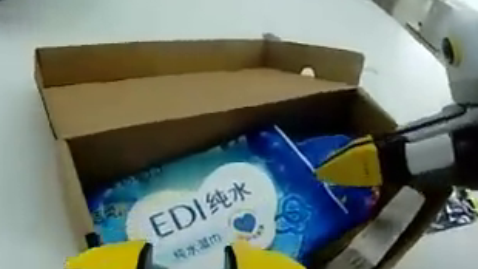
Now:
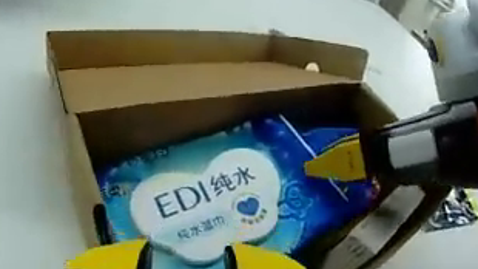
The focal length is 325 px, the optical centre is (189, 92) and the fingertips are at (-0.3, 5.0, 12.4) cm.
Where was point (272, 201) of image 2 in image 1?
[269, 216]
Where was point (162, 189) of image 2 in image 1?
[157, 208]
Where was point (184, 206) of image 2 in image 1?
[179, 225]
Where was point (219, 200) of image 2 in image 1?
[215, 217]
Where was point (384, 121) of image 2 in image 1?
[386, 127]
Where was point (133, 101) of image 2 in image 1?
[123, 121]
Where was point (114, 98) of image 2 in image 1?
[105, 116]
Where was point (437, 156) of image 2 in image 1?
[454, 161]
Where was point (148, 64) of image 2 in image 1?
[139, 76]
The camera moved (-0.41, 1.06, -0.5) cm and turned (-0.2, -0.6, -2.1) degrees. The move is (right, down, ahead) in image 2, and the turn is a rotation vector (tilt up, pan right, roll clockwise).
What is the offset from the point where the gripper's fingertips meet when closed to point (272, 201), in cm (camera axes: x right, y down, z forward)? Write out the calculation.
In image 1: (269, 216)
Lens distortion: too large to triangulate
Depth ~ 21.7 cm
Right of the camera ~ 5.9 cm
Down from the camera ~ 7.7 cm
Offset = (right, down, depth) - fingertips = (5.9, 7.7, 21.7) - (-0.3, 5.0, 12.4) = (6.2, 2.7, 9.3) cm
Between the fingers? no
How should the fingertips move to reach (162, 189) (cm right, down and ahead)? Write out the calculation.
In image 1: (157, 208)
Lens distortion: too large to triangulate
Depth ~ 21.6 cm
Right of the camera ~ -1.8 cm
Down from the camera ~ 6.6 cm
Offset = (right, down, depth) - fingertips = (-1.8, 6.6, 21.6) - (-0.3, 5.0, 12.4) = (-1.5, 1.6, 9.2) cm
Between the fingers? no
